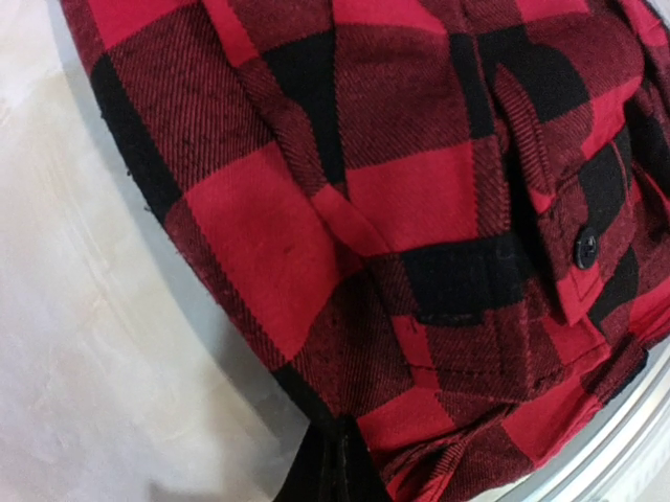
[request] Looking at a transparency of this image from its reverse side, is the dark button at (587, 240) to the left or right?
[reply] left
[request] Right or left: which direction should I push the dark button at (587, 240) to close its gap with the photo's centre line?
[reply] left
